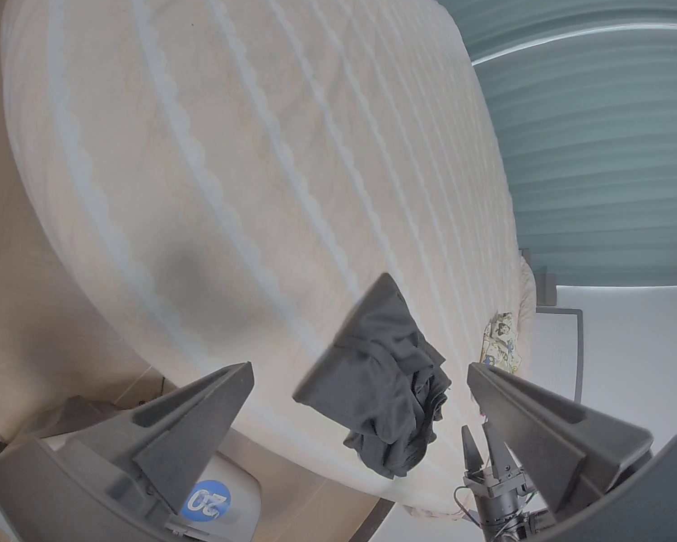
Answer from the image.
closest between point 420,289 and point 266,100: Point 266,100
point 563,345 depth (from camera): 108.5 centimeters
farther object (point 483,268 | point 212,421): Point 483,268
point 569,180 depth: 99.6 centimeters
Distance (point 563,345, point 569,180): 108.0 centimeters
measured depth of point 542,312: 134.6 centimeters
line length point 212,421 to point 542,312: 202.0 centimeters
